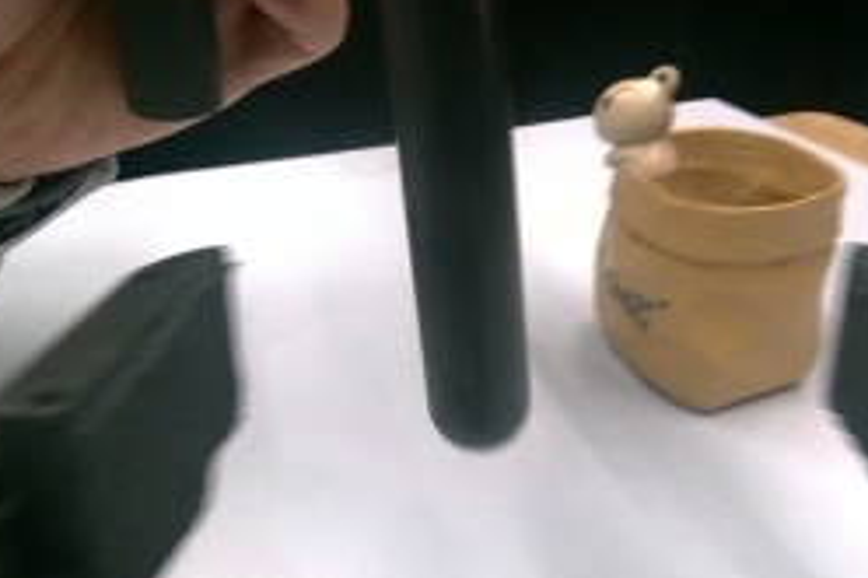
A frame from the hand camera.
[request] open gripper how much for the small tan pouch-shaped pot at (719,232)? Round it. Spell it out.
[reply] seven centimetres
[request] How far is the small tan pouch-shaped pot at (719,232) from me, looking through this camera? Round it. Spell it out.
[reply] twenty-three centimetres
